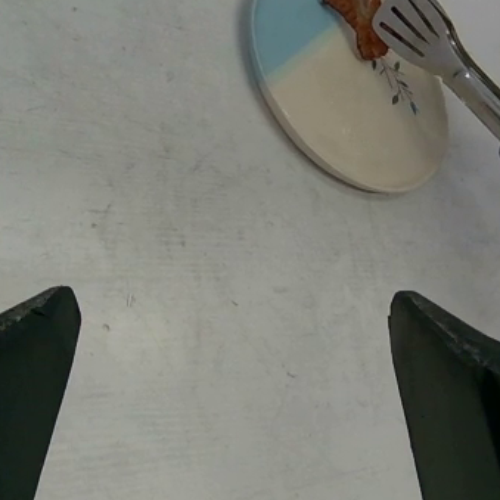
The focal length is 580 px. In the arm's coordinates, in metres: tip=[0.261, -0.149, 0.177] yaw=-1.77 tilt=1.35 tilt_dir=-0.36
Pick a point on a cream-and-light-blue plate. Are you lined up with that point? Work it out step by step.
Cream-and-light-blue plate: pixel (369, 120)
Where the gripper would land if lowered straight down: (42, 387)
Offset right in the picture ≈ 0.218 m
Offset up in the picture ≈ 0.228 m
Picture right, in the arm's axes = (cos(yaw), sin(yaw)) = (cos(-1.77), sin(-1.77)) = (-0.198, -0.980)
Picture up, in the arm's axes = (-sin(yaw), cos(yaw)) = (0.980, -0.198)
Move = offset right · picture right + offset up · picture up = 0.218 · (-0.198, -0.980) + 0.228 · (0.980, -0.198) = (0.180, -0.259) m
Goal = tip + move = (0.261, -0.149) + (0.180, -0.259) = (0.441, -0.408) m
Distance to move = √(0.180² + (-0.259)²) = 0.315 m
Lined up (within 0.02 m)? 0.315 ≥ 0.02, so no
